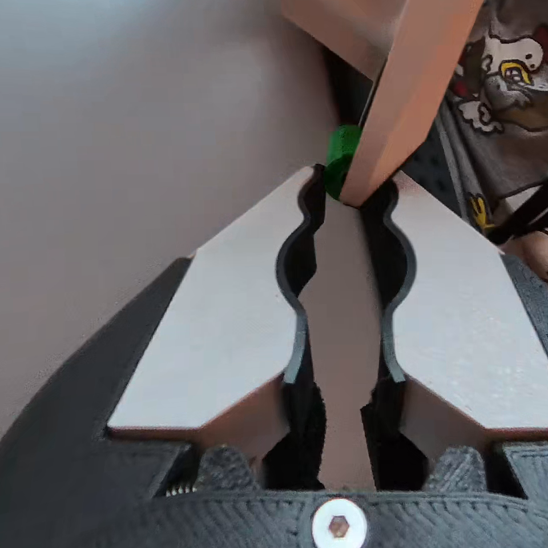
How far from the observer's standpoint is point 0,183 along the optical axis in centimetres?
19.5

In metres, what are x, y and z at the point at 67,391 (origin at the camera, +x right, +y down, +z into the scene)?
(-0.029, 0.016, 0.079)

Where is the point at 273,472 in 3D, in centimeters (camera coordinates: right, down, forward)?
(0.4, 8.7, 22.7)

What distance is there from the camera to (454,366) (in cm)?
7.1

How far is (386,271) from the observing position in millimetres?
287

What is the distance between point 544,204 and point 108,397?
0.328 m

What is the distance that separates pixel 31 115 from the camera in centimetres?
20.6

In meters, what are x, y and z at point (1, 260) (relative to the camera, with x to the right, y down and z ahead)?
(-0.096, -0.008, 0.190)

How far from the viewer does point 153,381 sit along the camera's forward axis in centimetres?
7.8

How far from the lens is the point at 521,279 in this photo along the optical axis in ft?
0.271

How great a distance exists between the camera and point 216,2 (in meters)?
0.274

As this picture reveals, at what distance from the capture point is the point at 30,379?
0.188 metres

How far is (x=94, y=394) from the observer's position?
7.8 cm
